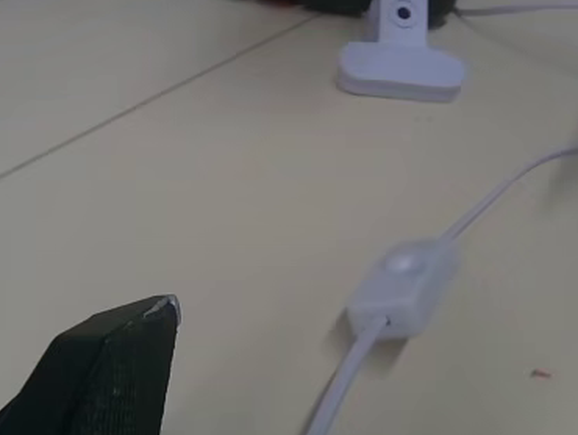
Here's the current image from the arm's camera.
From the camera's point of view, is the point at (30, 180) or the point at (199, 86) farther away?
The point at (199, 86).

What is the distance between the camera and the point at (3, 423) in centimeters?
6.5 cm.

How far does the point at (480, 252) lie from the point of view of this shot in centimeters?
24.4 cm.

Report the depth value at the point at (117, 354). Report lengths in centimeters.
7.8 cm.

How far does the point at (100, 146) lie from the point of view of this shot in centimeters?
28.6 cm.

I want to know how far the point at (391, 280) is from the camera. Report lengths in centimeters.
19.6 cm.

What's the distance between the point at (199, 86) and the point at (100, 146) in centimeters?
7.0 cm.

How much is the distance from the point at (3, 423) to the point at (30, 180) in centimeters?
21.9 cm.

